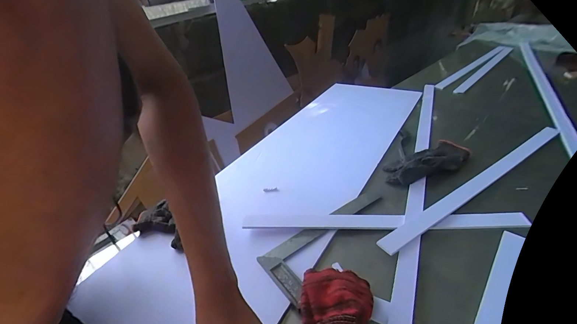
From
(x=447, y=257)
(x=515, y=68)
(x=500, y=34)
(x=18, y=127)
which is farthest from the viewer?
(x=500, y=34)

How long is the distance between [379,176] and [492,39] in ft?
3.556

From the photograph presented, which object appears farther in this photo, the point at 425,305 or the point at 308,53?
the point at 308,53

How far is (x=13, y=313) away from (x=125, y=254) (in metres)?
0.240

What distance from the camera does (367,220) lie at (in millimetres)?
473

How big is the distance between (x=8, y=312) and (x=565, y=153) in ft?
2.694

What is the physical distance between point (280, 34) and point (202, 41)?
0.393m

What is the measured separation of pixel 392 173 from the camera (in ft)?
1.862

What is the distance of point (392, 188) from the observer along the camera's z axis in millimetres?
535

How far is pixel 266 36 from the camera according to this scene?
137.8 cm

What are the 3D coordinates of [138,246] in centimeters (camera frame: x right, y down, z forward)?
(-23.9, 13.4, 47.1)

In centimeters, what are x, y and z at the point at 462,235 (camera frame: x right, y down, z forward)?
(25.9, 10.9, 44.0)

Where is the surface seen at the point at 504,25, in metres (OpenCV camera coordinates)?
(0.880, -0.558, 1.204)

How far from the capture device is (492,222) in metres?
0.452

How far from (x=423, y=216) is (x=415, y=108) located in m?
0.471

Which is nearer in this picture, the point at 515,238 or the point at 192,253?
the point at 192,253

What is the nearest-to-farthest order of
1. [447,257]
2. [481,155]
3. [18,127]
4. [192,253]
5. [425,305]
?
1. [18,127]
2. [192,253]
3. [425,305]
4. [447,257]
5. [481,155]

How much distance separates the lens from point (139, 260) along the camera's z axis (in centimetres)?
45.1

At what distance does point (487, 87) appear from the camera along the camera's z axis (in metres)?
0.847

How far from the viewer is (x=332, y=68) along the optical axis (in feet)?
4.700

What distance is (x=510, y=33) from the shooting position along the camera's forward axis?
1.195 m

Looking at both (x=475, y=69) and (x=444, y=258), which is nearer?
(x=444, y=258)

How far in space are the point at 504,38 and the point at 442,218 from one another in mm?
1155
